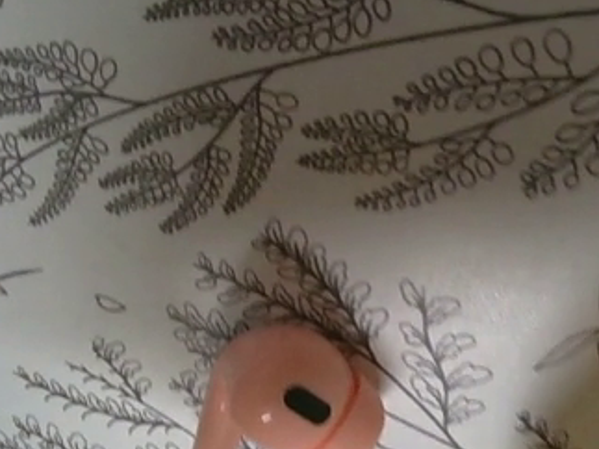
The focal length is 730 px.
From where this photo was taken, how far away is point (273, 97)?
Approx. 0.079 m
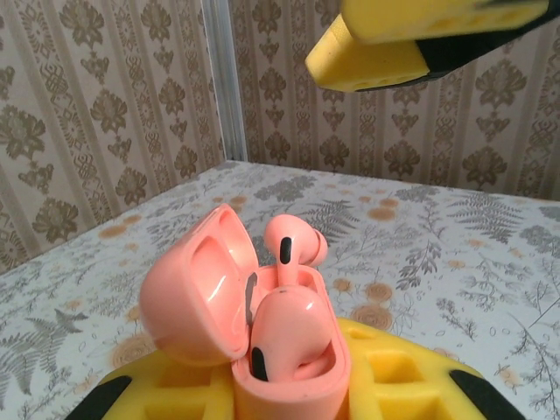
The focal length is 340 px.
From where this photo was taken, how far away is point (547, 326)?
Approx. 0.299 m
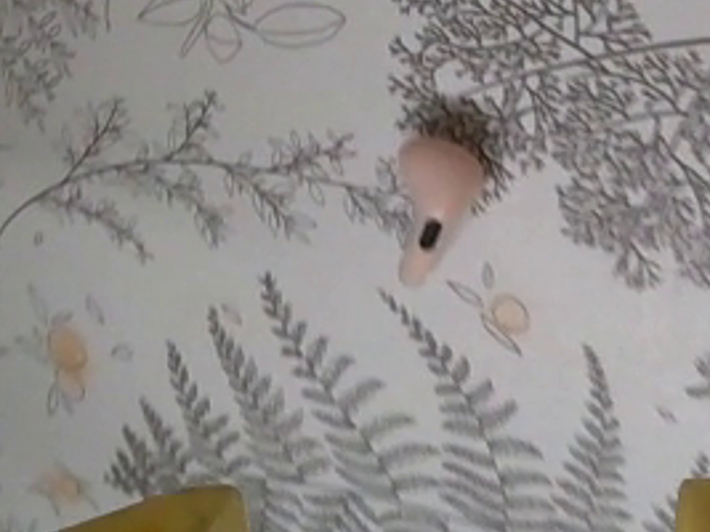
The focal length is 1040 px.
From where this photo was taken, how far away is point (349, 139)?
Approx. 0.202 m
